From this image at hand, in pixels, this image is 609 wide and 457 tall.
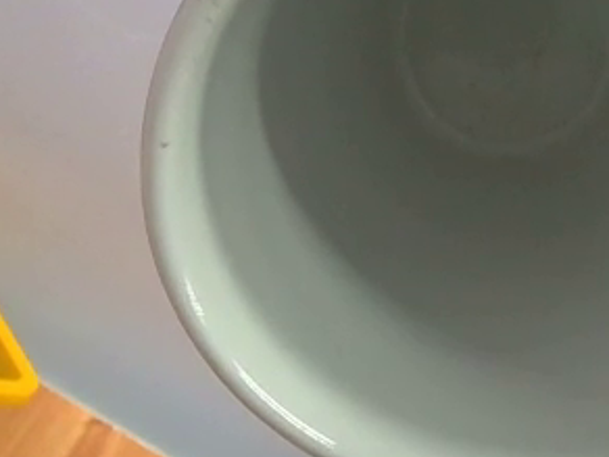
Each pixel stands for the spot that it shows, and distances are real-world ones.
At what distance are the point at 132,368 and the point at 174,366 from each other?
0.111ft

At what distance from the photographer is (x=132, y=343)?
0.79 meters

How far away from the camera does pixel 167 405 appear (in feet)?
2.65

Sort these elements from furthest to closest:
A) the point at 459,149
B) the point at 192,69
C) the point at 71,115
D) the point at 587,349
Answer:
the point at 71,115 → the point at 459,149 → the point at 587,349 → the point at 192,69

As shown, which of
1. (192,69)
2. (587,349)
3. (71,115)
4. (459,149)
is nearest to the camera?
(192,69)

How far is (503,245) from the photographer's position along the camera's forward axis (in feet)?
0.43

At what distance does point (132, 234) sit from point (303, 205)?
0.66 m

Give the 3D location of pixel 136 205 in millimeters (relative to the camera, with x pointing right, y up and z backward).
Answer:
(-126, 16, -753)

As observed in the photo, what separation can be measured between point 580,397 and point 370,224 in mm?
39

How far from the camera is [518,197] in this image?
138mm

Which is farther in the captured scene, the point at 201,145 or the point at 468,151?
the point at 468,151

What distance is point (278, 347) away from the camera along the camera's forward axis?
4.03 inches

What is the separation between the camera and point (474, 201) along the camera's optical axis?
0.14 meters

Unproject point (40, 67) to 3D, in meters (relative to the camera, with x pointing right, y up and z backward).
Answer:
(-0.184, 0.113, -0.722)

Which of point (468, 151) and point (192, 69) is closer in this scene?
point (192, 69)

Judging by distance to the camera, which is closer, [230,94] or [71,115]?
[230,94]

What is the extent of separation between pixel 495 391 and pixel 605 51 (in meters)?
0.06

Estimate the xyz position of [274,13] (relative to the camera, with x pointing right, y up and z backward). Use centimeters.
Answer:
(-0.3, 2.2, -9.9)

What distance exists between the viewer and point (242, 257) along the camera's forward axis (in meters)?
0.10

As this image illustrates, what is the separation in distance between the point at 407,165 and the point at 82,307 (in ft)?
2.22

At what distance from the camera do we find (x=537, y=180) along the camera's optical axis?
0.456ft

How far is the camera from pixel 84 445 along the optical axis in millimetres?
689
